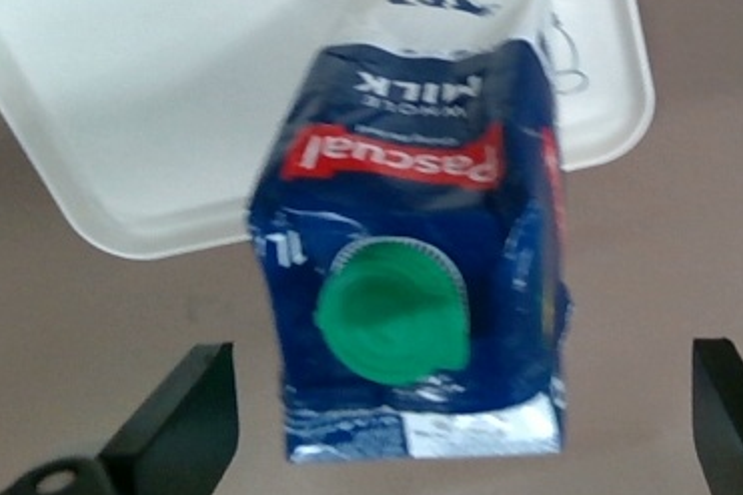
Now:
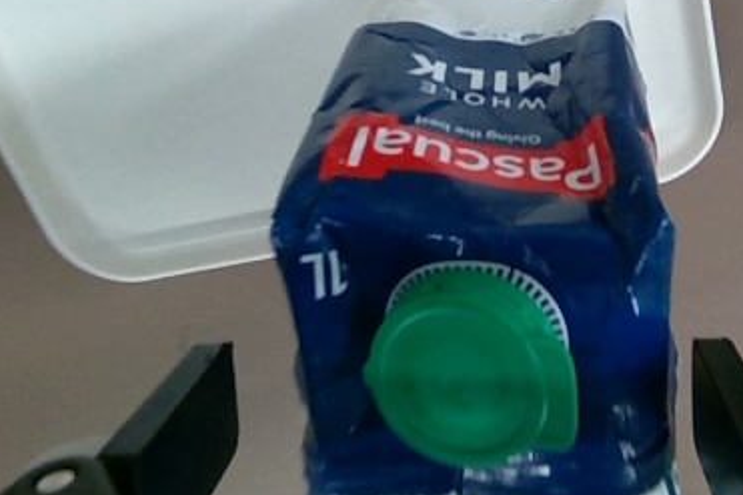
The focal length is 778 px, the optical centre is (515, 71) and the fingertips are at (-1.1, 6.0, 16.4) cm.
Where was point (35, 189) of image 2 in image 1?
[55, 181]
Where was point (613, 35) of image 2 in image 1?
[522, 52]
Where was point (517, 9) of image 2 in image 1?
[451, 28]
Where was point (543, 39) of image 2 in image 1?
[470, 55]
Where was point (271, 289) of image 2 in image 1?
[253, 263]
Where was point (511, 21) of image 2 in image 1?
[445, 39]
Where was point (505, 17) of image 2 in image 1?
[440, 35]
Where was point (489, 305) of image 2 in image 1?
[405, 270]
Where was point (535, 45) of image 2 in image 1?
[462, 60]
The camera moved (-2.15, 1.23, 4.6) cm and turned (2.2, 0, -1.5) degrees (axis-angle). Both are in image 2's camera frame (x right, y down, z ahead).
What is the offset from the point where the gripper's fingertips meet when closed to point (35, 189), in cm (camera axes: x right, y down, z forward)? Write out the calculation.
Same point in image 1: (55, 181)
Lens distortion: small
Corrected for the turn = (55, 181) rotated by (-2.2, 0, 1.5) degrees = (49, 199)
Disparity in x = 49 - 35 = 14 px
Pixels from centre = 49 - 515 = -466 px
Depth = (focal length * move right - pixels from centre * move ahead) / disparity = (778 * (-2.15) - (-466) * 4.6) / 14 = (-1672.7 - (-2143.6)) / 14 = 470.9 / 14 = 33.6 cm
Right of the camera: about -21.0 cm
Down from the camera: about 5.2 cm
Offset = (right, down, depth) - fingertips = (-21.0, 5.2, 33.6) - (-1.1, 6.0, 16.4) = (-19.9, -0.8, 17.2) cm
Would the fingertips close on that exact spot? no
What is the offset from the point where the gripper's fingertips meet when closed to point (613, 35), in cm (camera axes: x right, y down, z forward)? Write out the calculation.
Same point in image 1: (522, 52)
Lens distortion: small
Corrected for the turn = (522, 52) rotated by (-2.2, 0, 1.5) degrees = (522, 82)
Disparity in x = 522 - 613 = -91 px
Pixels from centre = 522 - 515 = 7 px
Depth = (focal length * move right - pixels from centre * move ahead) / disparity = (778 * (-2.15) - 7 * 4.6) / (-91) = (-1672.7 - 32.2) / (-91) = -1704.9 / (-91) = 18.7 cm
Right of the camera = (x - centre x) * depth / focal length = (613 - 515) * 18.7 / 778 = 2.4 cm
Down from the camera = (y - centre y) * depth / focal length = (35 - 71) * 18.7 / 778 = -0.9 cm
Offset = (right, down, depth) - fingertips = (2.4, -0.9, 18.7) - (-1.1, 6.0, 16.4) = (3.5, -6.9, 2.3) cm
Would the fingertips close on that exact spot? no
